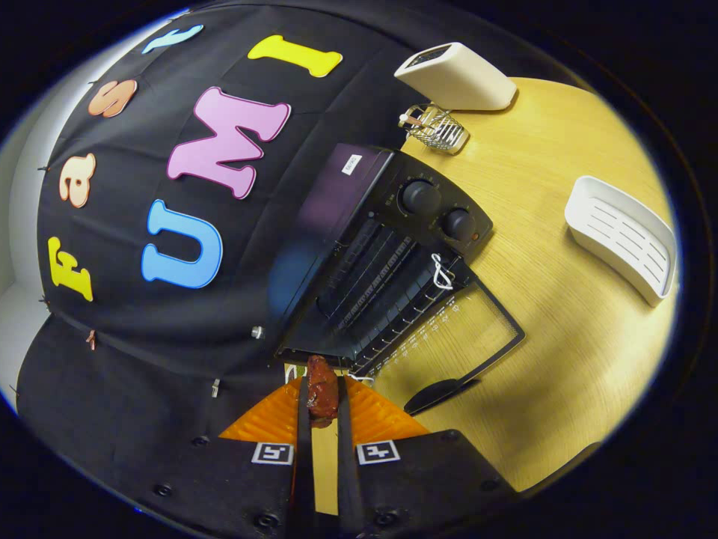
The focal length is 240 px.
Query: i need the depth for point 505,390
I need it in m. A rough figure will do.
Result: 0.20 metres.
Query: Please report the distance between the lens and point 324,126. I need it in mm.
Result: 602 millimetres.
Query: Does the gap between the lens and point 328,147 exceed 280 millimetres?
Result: Yes.
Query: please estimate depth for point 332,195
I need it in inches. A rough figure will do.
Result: 11 inches.
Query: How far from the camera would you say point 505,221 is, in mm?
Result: 289 millimetres.
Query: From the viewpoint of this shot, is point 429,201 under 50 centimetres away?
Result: Yes.
